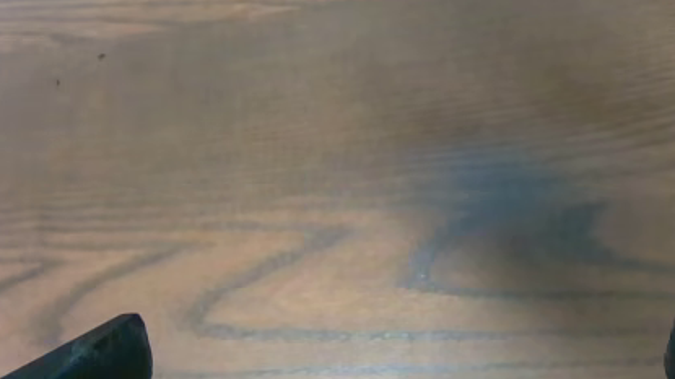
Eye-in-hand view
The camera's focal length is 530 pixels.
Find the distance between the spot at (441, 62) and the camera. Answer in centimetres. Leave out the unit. 36.0
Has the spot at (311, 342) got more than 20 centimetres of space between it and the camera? Yes
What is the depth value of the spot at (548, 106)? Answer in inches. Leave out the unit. 13.0
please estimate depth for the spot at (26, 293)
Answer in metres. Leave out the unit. 0.373
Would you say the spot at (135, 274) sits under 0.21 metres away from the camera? No
